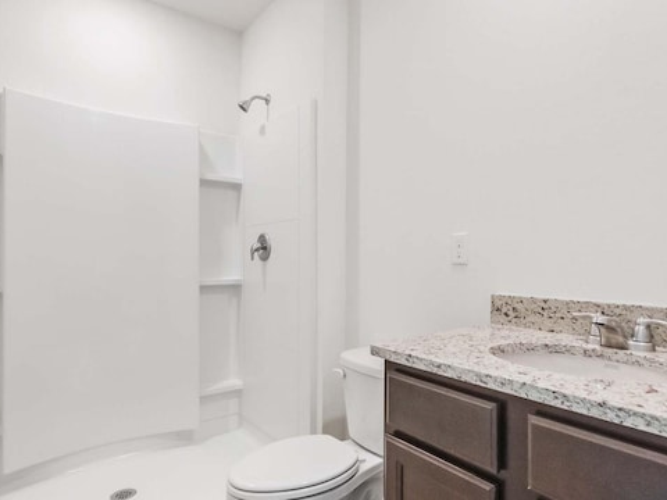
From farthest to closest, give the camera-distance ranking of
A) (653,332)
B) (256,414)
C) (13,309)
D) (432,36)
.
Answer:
(256,414)
(13,309)
(432,36)
(653,332)

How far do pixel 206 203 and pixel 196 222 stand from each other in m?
0.19

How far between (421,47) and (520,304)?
3.40 ft

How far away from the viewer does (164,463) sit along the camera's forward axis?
84.4 inches

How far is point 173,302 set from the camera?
2.28 meters

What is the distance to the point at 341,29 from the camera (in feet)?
6.40

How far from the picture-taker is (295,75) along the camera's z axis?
2.11 m

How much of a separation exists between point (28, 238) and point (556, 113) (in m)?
2.13

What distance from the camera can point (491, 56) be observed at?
1.39 meters

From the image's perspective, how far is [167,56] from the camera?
242 centimetres

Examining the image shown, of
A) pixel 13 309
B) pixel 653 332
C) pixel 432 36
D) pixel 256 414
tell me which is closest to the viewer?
pixel 653 332

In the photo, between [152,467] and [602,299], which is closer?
[602,299]

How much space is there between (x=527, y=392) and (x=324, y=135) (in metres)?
1.45

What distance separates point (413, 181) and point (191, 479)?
167 centimetres

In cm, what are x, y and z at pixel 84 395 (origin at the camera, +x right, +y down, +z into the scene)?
(-116, 68, 207)

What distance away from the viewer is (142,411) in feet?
7.24

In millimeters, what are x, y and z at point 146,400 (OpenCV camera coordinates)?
(-936, 760, 2215)

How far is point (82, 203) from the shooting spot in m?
2.08

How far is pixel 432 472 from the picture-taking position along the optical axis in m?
0.90

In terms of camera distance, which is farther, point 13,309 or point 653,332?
point 13,309

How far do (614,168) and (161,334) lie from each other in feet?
6.89

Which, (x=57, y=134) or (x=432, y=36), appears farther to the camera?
(x=57, y=134)

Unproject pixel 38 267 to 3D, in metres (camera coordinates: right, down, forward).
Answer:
(-1.30, 0.08, 1.97)
